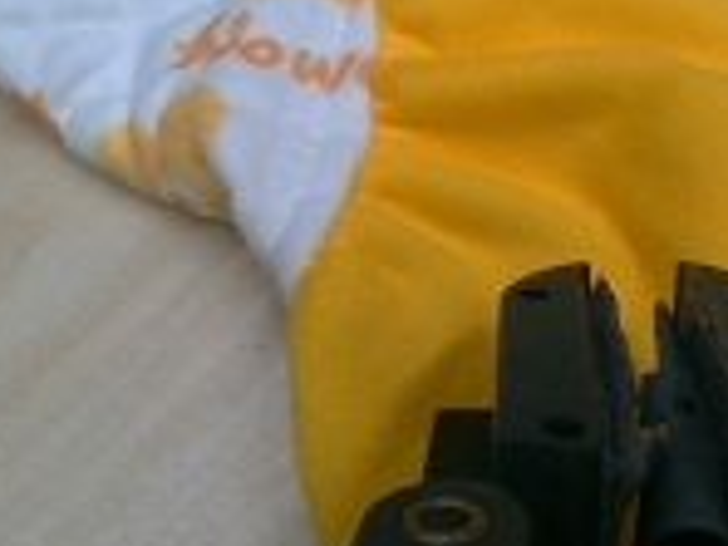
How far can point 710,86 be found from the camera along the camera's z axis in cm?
10.8

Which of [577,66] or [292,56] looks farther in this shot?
[292,56]

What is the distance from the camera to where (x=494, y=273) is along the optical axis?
10.5cm

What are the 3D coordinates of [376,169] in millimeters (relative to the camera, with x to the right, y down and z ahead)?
(2, -12, 121)

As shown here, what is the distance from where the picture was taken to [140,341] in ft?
0.422

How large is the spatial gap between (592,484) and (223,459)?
0.056 metres

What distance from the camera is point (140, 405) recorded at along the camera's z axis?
12.5 cm

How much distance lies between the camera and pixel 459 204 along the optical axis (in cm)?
11.1

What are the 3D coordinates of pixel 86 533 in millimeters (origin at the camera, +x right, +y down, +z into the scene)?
(-29, 28, 118)

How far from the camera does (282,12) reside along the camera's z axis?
0.138 m

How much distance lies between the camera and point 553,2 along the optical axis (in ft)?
0.450

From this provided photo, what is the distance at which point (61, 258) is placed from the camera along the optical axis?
5.32 inches

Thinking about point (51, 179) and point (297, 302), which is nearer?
point (297, 302)

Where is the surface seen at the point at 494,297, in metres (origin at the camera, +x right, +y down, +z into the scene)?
(0.013, 0.002, 0.103)

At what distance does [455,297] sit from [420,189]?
1.6 centimetres

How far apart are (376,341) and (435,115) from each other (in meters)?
0.039

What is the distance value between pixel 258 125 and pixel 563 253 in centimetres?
4.3

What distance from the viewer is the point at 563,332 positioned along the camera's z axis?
0.289ft

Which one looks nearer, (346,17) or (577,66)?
(577,66)

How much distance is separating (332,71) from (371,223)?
0.101 feet

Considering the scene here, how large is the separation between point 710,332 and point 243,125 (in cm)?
6.5
